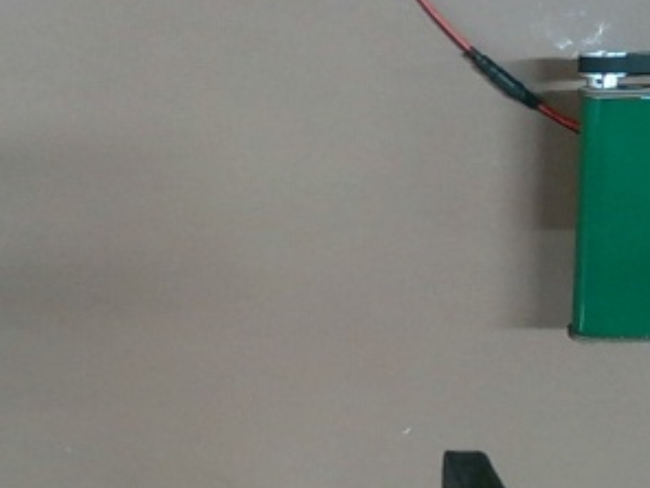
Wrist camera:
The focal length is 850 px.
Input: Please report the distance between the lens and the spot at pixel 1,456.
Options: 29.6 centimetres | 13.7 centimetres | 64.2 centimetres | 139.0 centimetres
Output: 64.2 centimetres
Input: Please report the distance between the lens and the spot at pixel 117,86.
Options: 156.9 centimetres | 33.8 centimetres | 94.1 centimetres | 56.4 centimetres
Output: 56.4 centimetres
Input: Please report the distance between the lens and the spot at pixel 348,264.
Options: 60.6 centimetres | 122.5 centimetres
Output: 60.6 centimetres
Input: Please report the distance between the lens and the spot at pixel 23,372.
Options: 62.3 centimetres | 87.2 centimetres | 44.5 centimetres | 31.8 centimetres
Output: 62.3 centimetres
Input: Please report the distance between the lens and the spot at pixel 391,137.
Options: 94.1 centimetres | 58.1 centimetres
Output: 58.1 centimetres
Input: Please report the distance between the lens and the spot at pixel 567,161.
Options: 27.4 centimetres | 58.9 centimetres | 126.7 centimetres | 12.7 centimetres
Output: 58.9 centimetres
